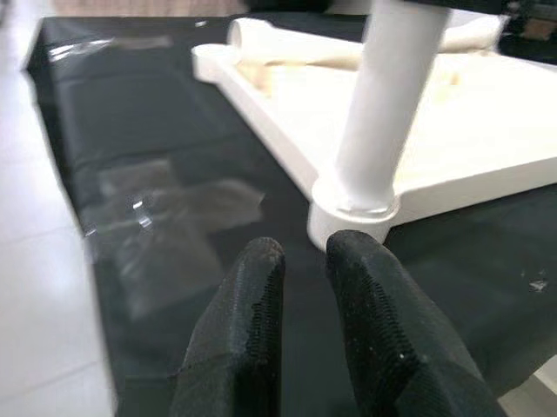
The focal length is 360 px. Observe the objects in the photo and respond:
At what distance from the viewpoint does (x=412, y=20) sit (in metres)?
0.143

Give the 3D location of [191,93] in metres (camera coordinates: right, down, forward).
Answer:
(-0.106, -0.125, 0.400)

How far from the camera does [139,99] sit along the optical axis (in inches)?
14.86

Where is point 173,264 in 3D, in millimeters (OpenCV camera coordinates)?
(-65, 35, 206)

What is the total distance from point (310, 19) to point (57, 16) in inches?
19.54

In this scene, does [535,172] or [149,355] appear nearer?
[149,355]

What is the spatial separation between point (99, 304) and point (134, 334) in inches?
1.13

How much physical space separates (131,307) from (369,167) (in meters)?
0.143

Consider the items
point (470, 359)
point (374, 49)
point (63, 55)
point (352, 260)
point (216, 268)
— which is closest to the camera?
point (470, 359)

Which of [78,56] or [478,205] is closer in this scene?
[478,205]

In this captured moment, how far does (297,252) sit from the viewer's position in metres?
0.223

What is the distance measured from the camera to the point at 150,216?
236 mm

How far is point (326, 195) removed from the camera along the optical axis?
206 mm

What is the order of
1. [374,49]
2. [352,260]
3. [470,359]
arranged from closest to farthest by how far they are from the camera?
[470,359] < [352,260] < [374,49]

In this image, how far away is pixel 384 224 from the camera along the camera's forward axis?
204 mm

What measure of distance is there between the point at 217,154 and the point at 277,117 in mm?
60

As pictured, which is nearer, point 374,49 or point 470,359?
point 470,359

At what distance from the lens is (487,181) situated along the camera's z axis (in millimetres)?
266

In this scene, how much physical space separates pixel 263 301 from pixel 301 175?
0.202 m

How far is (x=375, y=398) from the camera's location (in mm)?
65

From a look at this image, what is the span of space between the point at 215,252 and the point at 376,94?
0.128 m

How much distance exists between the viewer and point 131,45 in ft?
1.700

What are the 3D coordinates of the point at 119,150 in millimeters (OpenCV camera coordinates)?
(-138, -45, 295)
